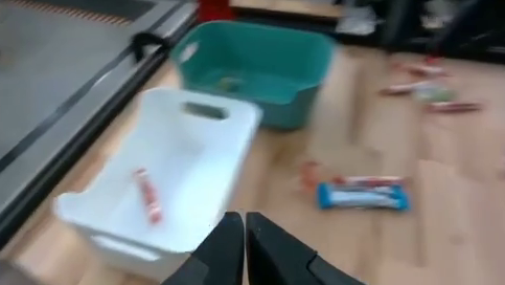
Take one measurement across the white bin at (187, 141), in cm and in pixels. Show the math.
Real span ~ 20.7 cm
Opposite edges: (102, 253), (229, 99)
Span in pixels = sqrt((229 - 102)**2 + (253 - 99)**2) = 200 px
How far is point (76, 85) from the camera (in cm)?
212.8
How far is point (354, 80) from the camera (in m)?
0.541
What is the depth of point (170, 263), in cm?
26.9
